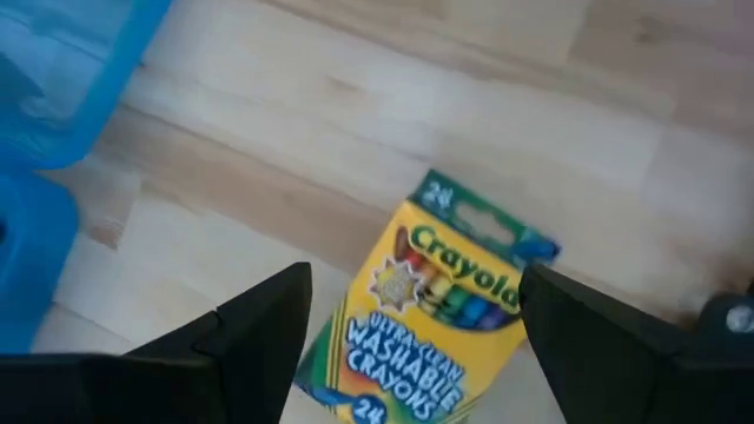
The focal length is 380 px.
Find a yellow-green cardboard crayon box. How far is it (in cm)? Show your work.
Pixel: (420, 337)
Endpoints: (358, 274), (503, 366)
Apparent size = √((503 - 358)² + (366 - 274)²) = 172 px
Real size ≈ 7.2 cm
Depth = focal length · real size / apparent size = 380 · 7.2 / 172 = 15.9 cm
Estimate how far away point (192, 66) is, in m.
0.211
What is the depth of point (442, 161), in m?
0.191
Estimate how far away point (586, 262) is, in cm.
18.0
